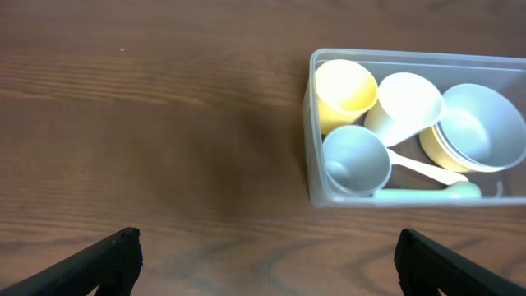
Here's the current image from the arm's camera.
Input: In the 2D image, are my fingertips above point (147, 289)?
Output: Yes
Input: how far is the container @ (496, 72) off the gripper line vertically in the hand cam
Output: Up 8 mm
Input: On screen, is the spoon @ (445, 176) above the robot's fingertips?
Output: Yes
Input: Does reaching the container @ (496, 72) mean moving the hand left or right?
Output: Right
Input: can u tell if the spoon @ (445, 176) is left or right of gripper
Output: Right
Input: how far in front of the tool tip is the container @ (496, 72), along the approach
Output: About 287 mm
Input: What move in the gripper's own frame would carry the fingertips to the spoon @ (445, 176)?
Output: Right 249 mm; down 123 mm; forward 242 mm
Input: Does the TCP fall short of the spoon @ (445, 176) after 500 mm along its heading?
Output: No
